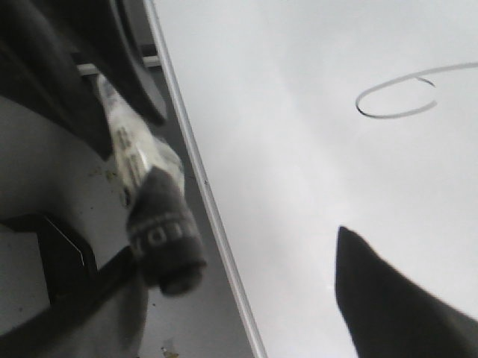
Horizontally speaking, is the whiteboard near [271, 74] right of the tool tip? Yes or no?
yes
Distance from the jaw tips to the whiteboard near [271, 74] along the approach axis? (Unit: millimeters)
roughly 303 millimeters
